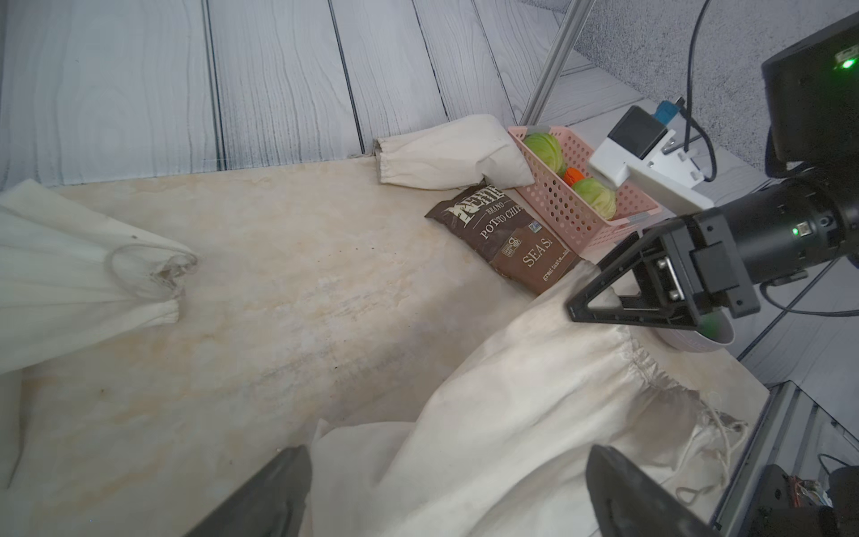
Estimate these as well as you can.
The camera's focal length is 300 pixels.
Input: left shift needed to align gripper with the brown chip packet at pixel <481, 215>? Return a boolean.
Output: false
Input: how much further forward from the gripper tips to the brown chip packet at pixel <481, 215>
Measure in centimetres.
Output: 41.7
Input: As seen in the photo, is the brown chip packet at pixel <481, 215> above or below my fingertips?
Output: above
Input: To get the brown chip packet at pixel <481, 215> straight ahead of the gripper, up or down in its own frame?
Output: down
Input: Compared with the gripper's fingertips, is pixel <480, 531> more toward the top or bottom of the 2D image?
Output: bottom
